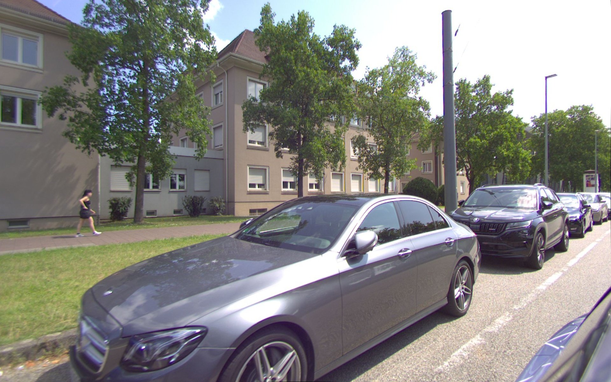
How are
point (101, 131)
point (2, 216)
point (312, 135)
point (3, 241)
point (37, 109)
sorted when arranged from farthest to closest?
point (312, 135) → point (37, 109) → point (2, 216) → point (101, 131) → point (3, 241)

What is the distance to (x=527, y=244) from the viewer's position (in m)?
5.90

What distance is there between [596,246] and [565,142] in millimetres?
74535

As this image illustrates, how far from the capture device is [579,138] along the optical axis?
194 ft

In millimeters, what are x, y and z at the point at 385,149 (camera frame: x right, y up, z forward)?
(7444, 3192, 27810)

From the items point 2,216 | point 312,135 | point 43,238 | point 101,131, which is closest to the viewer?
point 43,238

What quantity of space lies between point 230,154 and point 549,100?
2245 centimetres

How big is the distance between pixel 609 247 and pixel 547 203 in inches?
144

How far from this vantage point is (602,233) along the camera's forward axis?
1116cm

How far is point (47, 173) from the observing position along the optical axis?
1600cm

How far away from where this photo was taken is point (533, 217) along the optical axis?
6185 millimetres

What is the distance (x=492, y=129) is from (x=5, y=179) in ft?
147

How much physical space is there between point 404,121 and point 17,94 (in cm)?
2662

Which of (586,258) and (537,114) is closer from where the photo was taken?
(586,258)

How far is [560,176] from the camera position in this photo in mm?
59932

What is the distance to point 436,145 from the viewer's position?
43.0m

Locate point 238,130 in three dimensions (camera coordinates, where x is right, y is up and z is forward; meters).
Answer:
(-4.99, 4.41, 25.24)

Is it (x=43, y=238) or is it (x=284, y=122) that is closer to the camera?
(x=43, y=238)

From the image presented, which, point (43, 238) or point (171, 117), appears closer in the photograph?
point (43, 238)

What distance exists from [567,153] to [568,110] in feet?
30.5

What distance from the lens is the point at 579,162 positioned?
2234 inches

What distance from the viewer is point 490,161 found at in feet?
123

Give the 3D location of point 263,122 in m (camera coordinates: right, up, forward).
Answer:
(-2.71, 4.54, 22.82)
